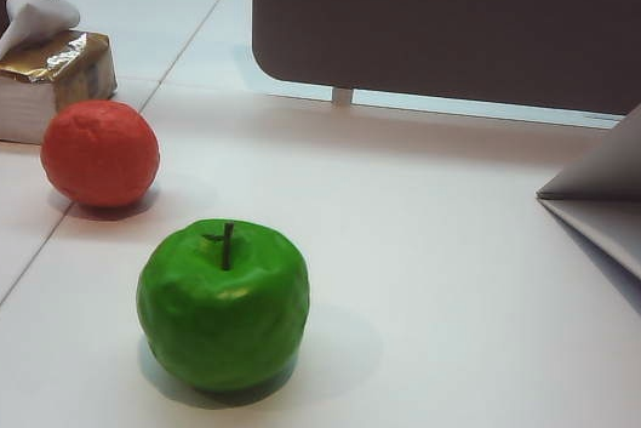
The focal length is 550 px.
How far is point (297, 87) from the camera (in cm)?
65.6
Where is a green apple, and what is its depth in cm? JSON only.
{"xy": [224, 306], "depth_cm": 23.3}
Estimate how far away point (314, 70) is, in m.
0.597
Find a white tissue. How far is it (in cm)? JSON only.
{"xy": [36, 15], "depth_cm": 46.6}
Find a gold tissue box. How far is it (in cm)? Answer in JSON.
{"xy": [22, 78], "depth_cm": 43.0}
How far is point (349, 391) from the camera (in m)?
0.282
